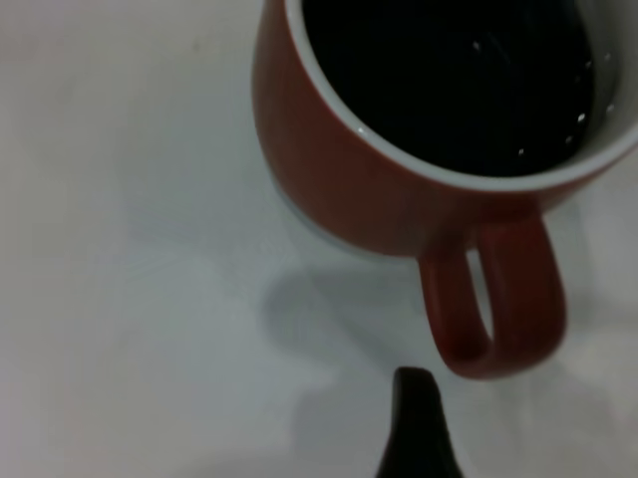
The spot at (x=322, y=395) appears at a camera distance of 8 in.
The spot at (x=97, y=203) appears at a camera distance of 8 in.
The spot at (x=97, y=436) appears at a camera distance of 8 in.
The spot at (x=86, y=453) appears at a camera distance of 8 in.
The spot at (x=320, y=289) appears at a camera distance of 9 in.
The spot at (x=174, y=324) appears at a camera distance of 8 in.
